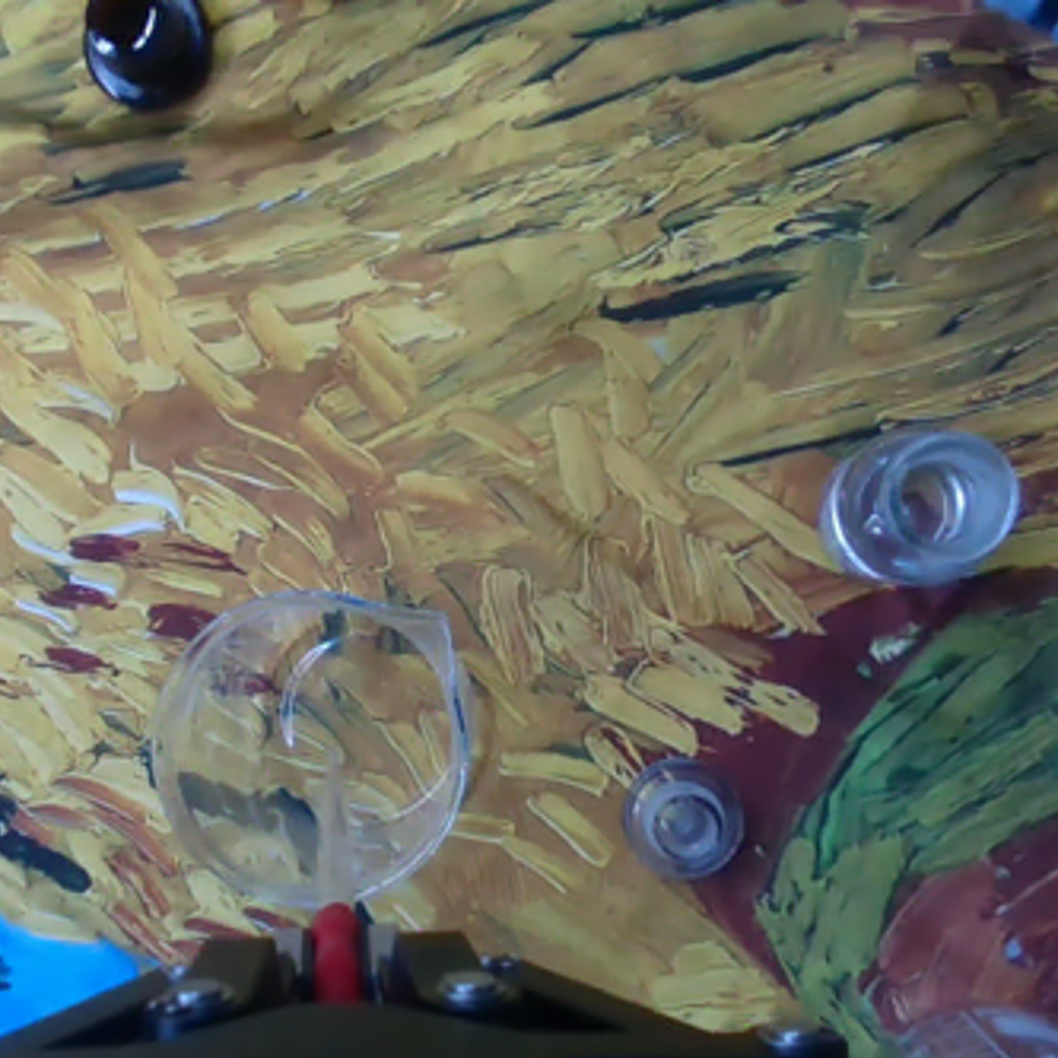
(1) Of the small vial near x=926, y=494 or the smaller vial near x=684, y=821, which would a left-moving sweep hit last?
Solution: The smaller vial
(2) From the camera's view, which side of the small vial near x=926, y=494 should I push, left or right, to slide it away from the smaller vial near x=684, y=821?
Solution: Left
